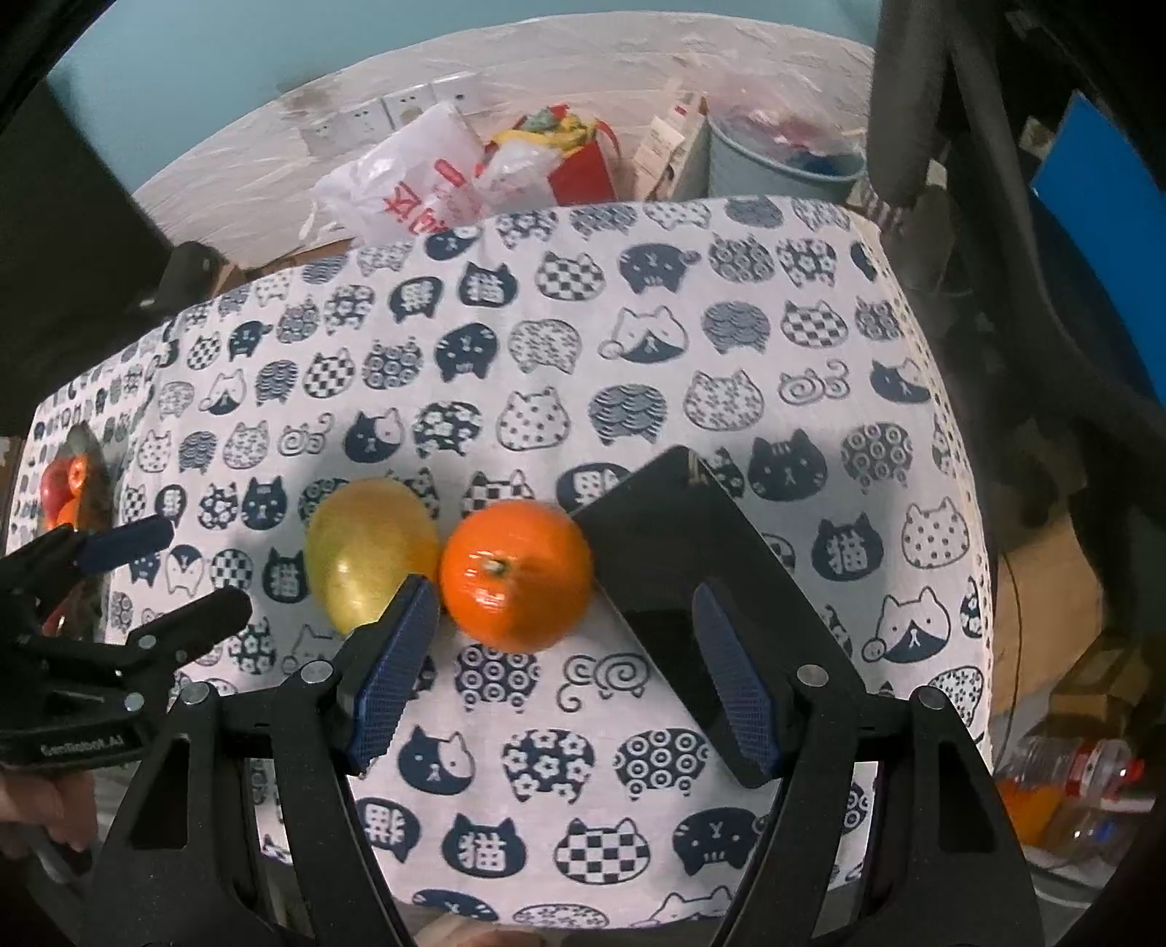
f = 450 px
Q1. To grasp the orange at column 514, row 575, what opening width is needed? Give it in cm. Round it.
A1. About 6 cm across.

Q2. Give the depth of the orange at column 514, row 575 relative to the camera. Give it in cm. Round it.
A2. About 16 cm.

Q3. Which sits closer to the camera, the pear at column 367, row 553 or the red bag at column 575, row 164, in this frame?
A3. The pear is nearer the lens.

